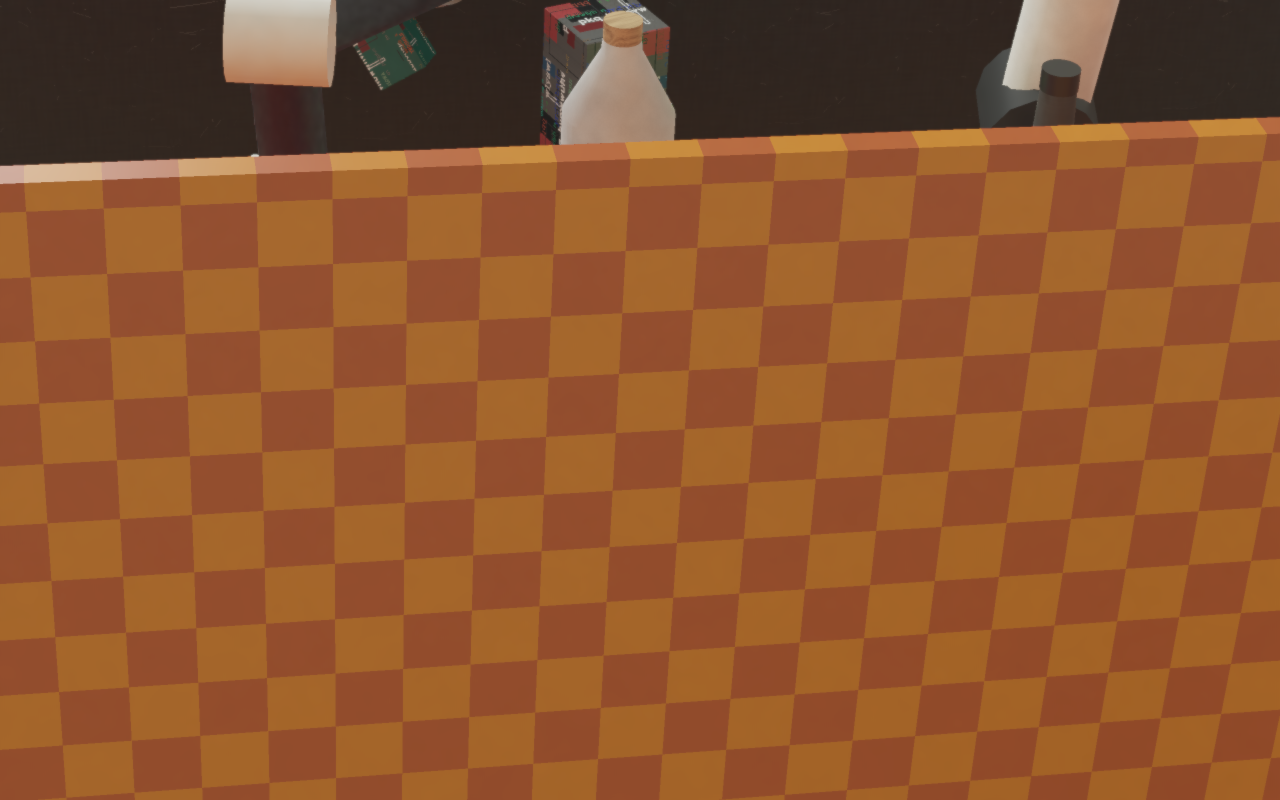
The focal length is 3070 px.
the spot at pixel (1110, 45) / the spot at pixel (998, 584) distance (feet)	3.7
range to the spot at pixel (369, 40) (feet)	9.0
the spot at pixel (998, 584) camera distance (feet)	6.4
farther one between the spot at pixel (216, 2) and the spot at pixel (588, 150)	spot at pixel (216, 2)
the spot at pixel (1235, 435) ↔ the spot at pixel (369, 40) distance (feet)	3.5
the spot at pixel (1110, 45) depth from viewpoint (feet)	9.7
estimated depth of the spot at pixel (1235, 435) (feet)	6.3
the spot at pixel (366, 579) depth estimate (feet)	6.1
